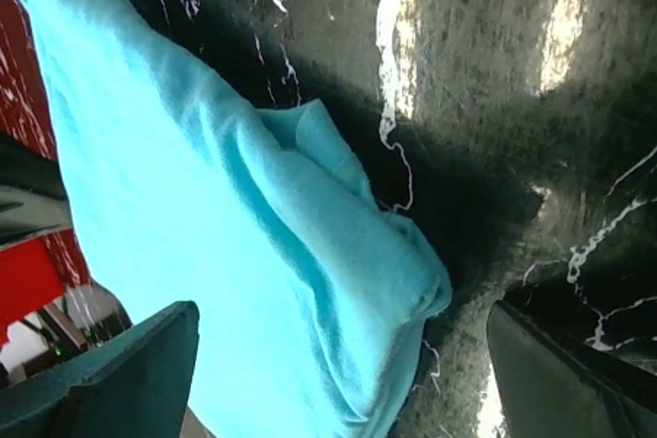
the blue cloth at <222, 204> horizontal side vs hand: left
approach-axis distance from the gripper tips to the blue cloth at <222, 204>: 0.042 meters
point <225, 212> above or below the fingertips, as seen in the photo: above
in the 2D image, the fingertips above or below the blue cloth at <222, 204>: below
